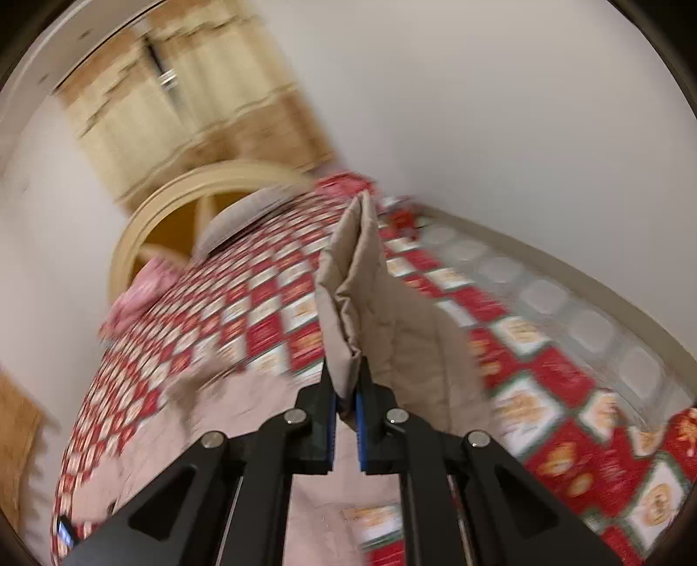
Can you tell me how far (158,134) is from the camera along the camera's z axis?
117.6cm

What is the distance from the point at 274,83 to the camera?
4.046 ft

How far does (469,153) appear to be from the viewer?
3.489ft

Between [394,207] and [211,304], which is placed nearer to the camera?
[211,304]

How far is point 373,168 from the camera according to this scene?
1693mm

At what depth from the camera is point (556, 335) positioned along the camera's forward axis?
79.6cm

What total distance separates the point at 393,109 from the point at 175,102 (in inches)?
54.11

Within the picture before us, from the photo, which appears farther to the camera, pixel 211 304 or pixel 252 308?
pixel 211 304

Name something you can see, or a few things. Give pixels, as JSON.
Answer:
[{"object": "raised sleeve", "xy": [370, 296]}]

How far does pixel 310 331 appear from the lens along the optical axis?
1.558 feet

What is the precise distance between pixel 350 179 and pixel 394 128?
0.490m

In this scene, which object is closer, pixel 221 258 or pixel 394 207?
pixel 221 258

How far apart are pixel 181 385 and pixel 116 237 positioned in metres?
1.734

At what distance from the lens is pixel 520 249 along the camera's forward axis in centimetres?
112.5

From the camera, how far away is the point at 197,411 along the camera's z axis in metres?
0.391

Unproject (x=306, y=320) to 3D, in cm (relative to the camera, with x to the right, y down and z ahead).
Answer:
(-6.6, 4.7, 50.6)

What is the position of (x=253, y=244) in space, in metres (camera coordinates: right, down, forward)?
(-0.385, -0.222, 1.116)

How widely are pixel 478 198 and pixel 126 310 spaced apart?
6.693ft
